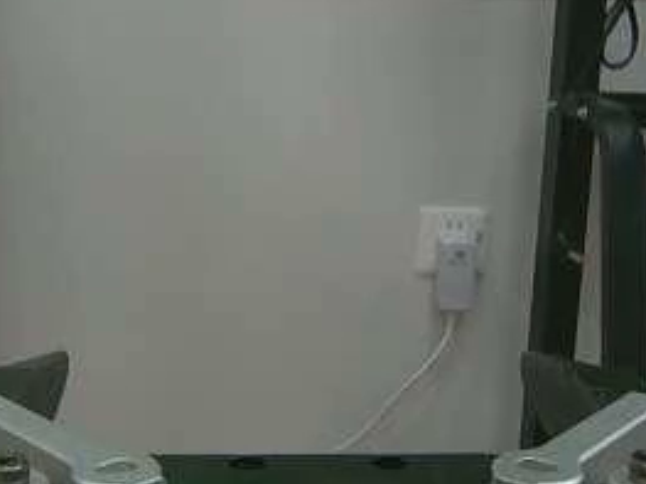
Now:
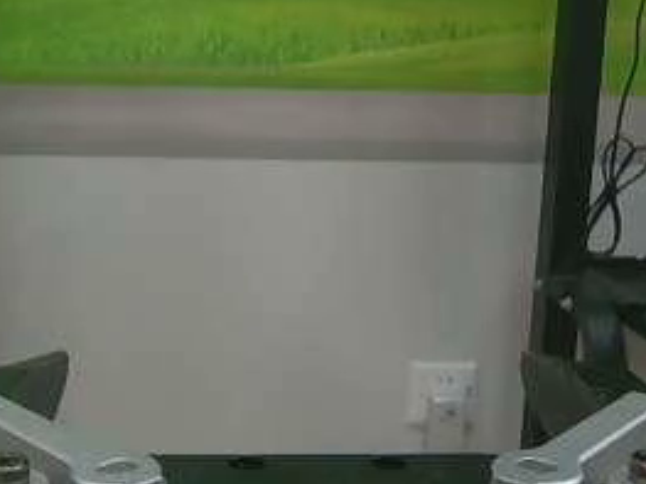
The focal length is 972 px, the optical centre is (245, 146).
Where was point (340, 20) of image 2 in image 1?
out of view
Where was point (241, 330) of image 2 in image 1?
[246, 172]
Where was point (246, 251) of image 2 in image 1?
[251, 88]
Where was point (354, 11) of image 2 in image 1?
out of view
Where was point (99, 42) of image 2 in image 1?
out of view
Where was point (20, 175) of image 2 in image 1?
[18, 6]
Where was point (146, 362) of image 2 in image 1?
[147, 205]
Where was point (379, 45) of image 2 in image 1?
out of view
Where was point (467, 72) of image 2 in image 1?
out of view
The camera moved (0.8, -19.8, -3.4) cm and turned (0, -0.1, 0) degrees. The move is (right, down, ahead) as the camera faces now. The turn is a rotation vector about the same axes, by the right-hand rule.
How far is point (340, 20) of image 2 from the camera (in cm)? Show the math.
Same point in image 1: out of view, so can't triangulate
Estimated depth ≈ 115.6 cm
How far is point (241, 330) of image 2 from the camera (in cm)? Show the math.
Same point in image 1: (246, 172)
Lens distortion: small
Without the rotation = (246, 172) rotated by (0, 0.1, 0) degrees = (248, 172)
Shift in y = 172 − 330 = -158 px
Pixels from centre = 172 − 146 = 26 px
Depth = (focal length × move down − pixels from centre × move ahead) ÷ shift = (972 × (-19.8) − 26 × (-3.4)) ÷ (-158) = (-19245.6 − (-88.4)) ÷ (-158) = -19157.2 ÷ (-158) = 121.2 cm
